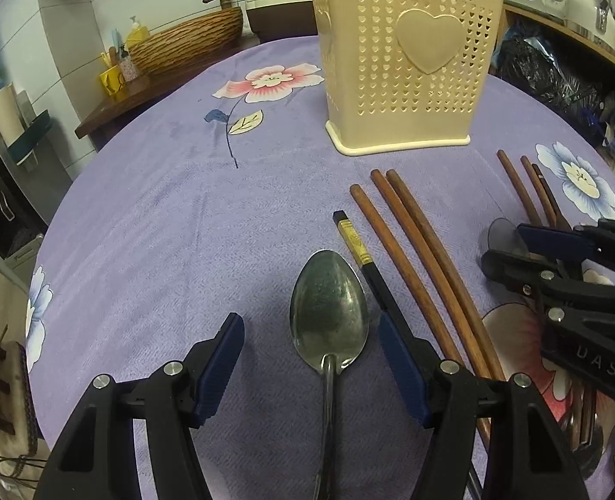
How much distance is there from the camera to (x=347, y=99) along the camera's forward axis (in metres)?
0.161

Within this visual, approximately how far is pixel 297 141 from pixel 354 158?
0.055 metres

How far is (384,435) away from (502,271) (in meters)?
0.100

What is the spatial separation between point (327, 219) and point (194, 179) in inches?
4.69

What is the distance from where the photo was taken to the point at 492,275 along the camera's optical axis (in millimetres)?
120

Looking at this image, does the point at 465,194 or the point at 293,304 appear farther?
the point at 465,194

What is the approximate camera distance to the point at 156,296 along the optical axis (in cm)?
14.1

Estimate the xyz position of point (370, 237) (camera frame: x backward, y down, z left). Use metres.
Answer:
(-0.151, -0.007, -0.037)

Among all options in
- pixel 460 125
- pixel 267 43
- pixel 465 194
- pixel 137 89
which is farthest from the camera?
pixel 137 89

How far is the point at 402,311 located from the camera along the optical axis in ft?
0.407

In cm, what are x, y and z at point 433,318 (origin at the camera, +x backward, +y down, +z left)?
(-11.6, 3.3, -6.1)

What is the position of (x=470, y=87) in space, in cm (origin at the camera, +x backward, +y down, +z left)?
(-15.3, -13.0, -12.9)

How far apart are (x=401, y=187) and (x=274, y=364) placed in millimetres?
131

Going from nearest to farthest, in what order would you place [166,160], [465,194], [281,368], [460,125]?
1. [281,368]
2. [465,194]
3. [460,125]
4. [166,160]

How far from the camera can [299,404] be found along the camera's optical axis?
104 mm

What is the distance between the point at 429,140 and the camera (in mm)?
196

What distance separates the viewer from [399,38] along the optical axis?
0.121m

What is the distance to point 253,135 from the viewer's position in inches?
9.00

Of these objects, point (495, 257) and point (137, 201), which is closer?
point (495, 257)

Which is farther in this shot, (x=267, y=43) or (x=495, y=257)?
(x=267, y=43)

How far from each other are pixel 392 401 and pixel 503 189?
0.176m

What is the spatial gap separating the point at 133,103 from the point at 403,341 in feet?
2.646

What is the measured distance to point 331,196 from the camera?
0.173m
